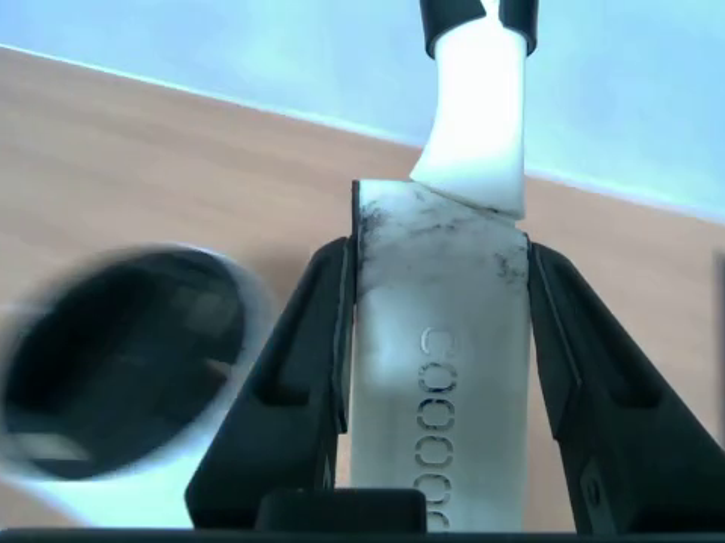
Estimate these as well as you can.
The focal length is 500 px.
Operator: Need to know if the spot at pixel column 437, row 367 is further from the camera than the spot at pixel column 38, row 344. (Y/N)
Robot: N.
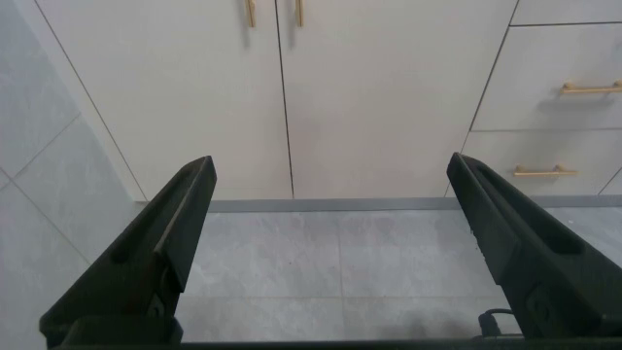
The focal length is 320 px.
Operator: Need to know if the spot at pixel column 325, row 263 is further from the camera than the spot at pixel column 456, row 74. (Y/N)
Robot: Y.
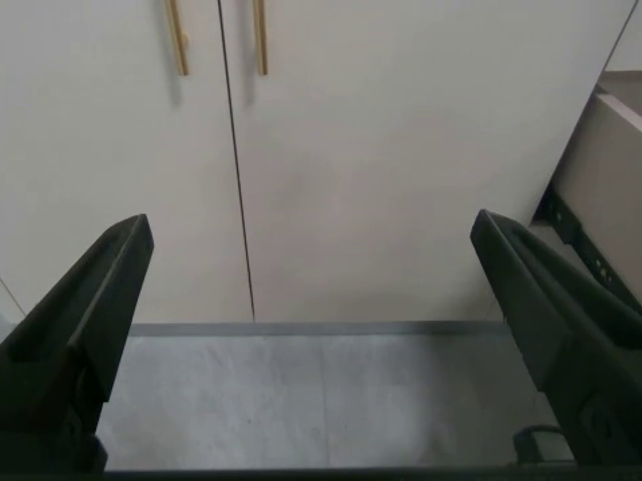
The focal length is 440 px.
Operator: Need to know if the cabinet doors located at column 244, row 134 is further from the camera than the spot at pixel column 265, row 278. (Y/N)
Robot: N.
